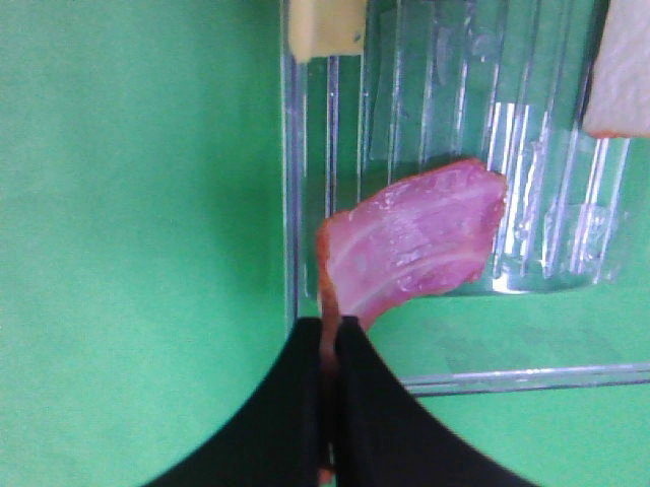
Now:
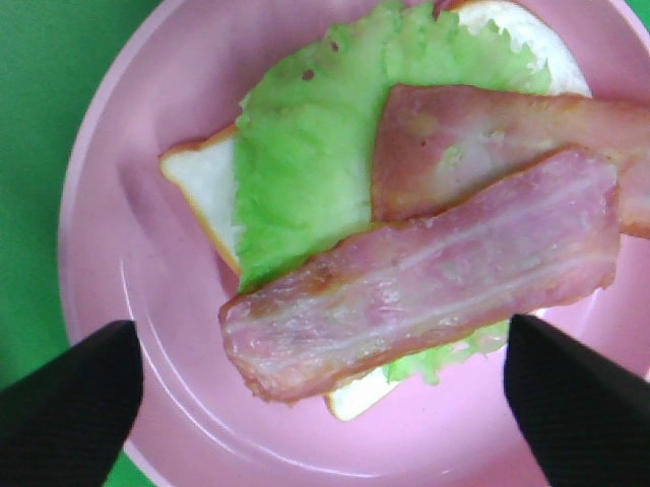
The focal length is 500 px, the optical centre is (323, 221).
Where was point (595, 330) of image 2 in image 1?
out of view
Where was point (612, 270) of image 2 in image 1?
out of view
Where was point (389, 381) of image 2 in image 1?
out of view
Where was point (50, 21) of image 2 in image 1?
out of view
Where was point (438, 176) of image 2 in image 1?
out of view
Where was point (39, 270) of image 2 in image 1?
out of view
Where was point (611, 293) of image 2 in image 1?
out of view
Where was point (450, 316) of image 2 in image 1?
out of view
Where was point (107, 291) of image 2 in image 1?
out of view
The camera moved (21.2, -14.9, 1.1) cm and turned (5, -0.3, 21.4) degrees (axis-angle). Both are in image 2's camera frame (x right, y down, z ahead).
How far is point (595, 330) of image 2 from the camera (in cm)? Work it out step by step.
In image 1: out of view, so can't triangulate
Depth by eye ≈ 20.0 cm
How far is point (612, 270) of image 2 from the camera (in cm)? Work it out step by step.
In image 1: out of view, so can't triangulate
Depth by eye ≈ 16.6 cm
